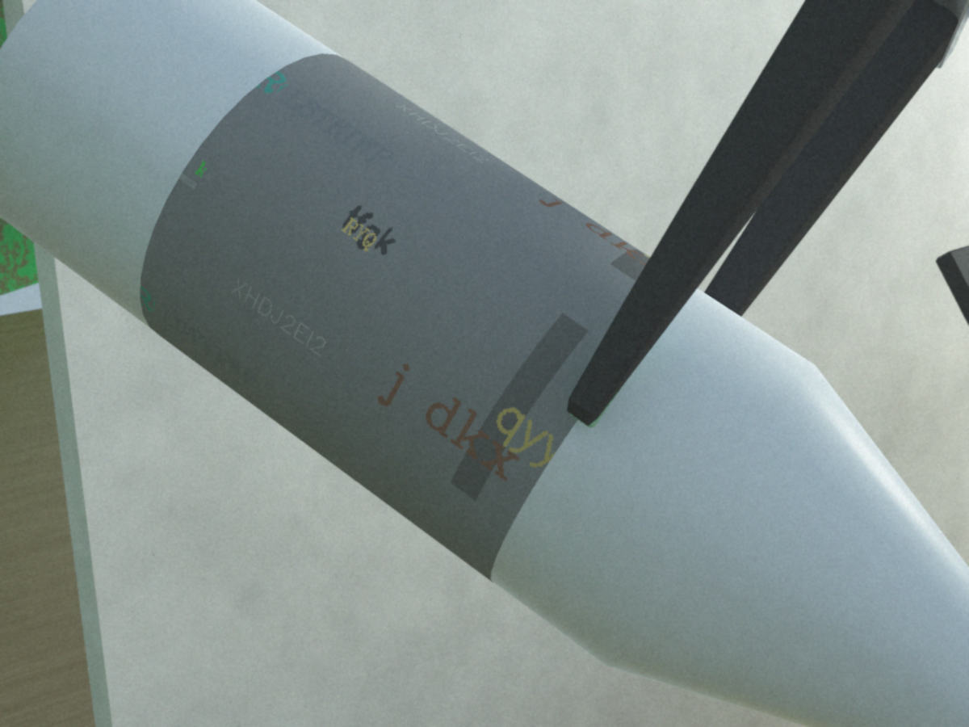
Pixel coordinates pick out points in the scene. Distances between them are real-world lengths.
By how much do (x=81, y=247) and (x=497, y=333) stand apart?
7.7 centimetres

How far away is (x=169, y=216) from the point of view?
21.5cm

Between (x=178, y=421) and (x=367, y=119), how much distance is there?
1.015ft

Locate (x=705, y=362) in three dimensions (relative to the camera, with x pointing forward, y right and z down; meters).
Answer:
(0.201, 0.033, 0.000)

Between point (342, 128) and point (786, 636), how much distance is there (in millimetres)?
104

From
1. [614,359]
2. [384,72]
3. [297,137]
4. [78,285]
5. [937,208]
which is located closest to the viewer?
[614,359]

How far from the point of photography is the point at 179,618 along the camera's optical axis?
1.713 ft

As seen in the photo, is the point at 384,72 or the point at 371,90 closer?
the point at 371,90

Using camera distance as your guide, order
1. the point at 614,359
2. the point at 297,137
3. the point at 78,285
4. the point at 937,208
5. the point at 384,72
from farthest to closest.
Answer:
the point at 937,208 → the point at 384,72 → the point at 78,285 → the point at 297,137 → the point at 614,359

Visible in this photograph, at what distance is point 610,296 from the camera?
0.672ft

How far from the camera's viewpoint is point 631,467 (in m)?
0.195

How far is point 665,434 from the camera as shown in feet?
0.639

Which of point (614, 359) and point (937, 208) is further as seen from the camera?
point (937, 208)

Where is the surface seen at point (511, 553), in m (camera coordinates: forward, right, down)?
(0.206, 0.004, 0.029)

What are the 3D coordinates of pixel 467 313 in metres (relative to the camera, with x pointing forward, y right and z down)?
(0.202, -0.003, -0.008)

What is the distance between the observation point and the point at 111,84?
0.218 metres

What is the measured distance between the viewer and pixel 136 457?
49.8 cm

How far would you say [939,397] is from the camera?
2.655ft

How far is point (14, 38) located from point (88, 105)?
0.019 meters

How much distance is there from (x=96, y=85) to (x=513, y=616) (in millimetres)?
450

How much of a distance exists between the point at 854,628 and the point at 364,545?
391 mm

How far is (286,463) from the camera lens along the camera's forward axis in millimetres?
538

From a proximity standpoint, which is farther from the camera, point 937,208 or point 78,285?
point 937,208
